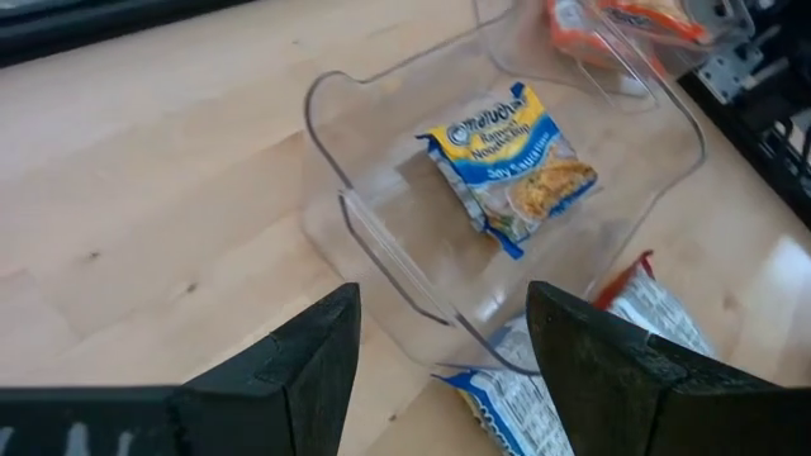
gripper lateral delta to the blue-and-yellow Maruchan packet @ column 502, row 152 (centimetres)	right by 6.0
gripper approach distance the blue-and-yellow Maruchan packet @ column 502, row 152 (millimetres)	217
